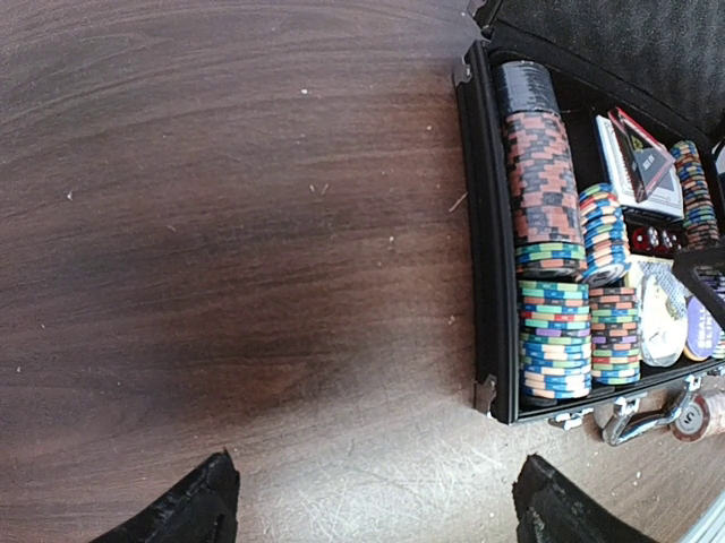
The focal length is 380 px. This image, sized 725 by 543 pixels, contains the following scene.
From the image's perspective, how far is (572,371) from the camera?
152 millimetres

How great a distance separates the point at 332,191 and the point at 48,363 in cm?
16.0

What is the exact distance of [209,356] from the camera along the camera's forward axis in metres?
0.152

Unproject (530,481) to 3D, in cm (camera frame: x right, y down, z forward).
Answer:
(4.1, 5.1, 8.3)

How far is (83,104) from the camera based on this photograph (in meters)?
0.145

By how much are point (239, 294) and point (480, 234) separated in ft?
0.386

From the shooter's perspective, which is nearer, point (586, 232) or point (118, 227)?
point (118, 227)

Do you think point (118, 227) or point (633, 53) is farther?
point (633, 53)

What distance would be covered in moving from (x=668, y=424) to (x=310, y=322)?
0.295 metres

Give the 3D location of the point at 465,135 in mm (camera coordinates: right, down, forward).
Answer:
(52, -83, 198)

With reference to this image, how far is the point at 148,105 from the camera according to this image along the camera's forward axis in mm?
156

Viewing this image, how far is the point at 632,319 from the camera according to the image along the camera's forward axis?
0.547 ft

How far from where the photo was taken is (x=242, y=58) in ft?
0.568

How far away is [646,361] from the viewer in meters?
0.190

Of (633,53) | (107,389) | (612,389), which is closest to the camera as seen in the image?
(107,389)

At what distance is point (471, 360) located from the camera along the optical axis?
0.613 ft

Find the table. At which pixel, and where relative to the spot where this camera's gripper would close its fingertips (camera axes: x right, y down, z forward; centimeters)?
(193, 328), offset (-7.8, -3.3, 5.8)

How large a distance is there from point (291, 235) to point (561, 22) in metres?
0.209
